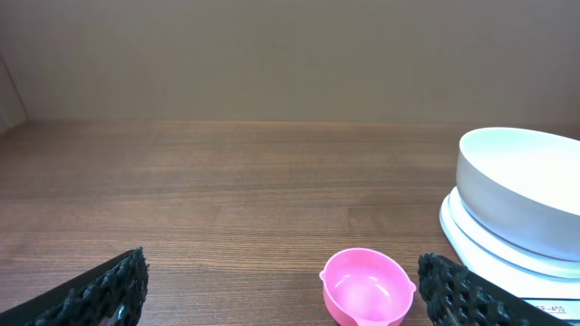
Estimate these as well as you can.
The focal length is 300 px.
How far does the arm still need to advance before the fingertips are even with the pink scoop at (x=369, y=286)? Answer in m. Around 0.120 m forward.
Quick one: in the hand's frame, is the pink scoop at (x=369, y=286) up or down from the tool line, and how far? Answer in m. It's 0.146 m down.
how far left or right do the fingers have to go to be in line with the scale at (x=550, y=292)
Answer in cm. Probably 22.6 cm to the right.
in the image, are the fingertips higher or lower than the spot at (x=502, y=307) The fingertips are higher in the image.
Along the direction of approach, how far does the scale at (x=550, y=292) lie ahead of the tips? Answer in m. 0.108 m forward.
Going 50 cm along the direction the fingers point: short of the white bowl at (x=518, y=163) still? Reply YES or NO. NO.
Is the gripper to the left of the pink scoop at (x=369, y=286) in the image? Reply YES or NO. YES.
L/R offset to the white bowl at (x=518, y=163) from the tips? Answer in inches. About 10.8 in to the right, I think.
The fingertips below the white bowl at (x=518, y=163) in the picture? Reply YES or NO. YES.
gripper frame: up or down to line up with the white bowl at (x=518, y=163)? It's down in the gripper's frame.
